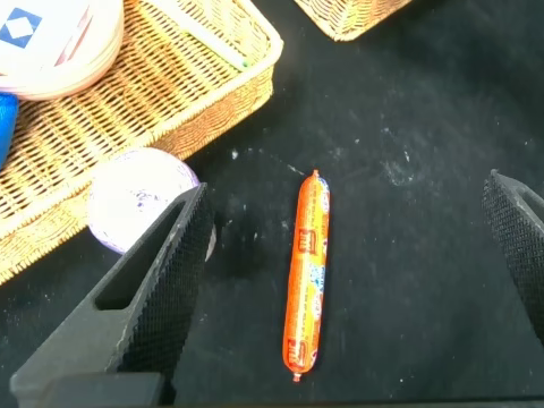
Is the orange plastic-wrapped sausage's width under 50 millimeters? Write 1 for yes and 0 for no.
1
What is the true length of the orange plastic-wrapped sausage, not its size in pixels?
About 175 millimeters, I think.
